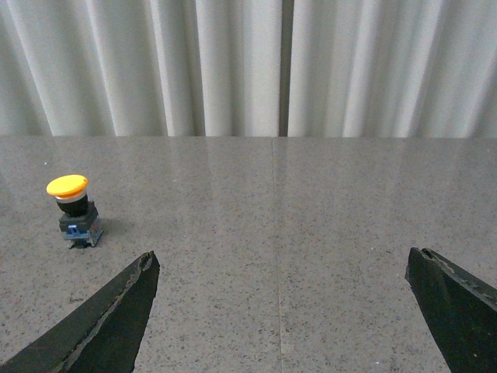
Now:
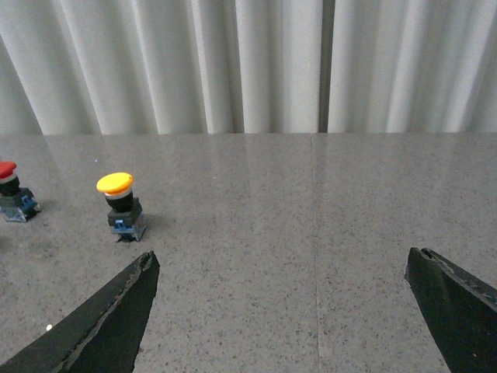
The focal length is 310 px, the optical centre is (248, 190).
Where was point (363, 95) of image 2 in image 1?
[320, 100]
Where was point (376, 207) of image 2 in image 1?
[334, 207]
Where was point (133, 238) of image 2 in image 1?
[88, 244]
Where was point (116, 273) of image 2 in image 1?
[69, 281]
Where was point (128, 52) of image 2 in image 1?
[82, 50]
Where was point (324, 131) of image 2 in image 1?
[285, 135]
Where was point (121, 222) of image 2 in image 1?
[75, 227]
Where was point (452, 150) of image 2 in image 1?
[401, 153]
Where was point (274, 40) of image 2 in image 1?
[235, 44]
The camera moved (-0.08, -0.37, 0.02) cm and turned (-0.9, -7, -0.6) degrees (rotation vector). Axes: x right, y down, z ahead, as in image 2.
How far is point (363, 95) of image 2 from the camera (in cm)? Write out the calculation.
In image 1: (320, 100)
Lens distortion: small
With the camera's turn undone = (320, 100) rotated by (0.9, 7, 0.6) degrees = (363, 92)
Parallax in y = 92 - 95 = -3 px, too small to triangulate
Depth by eye ~ 61.4 cm
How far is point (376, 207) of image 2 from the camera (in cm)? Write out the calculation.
In image 1: (334, 207)
Lens distortion: small
With the camera's turn undone = (334, 207) rotated by (0.9, 7, 0.6) degrees = (376, 204)
Parallax in y = 204 - 207 = -3 px, too small to triangulate
Depth by eye ~ 40.6 cm
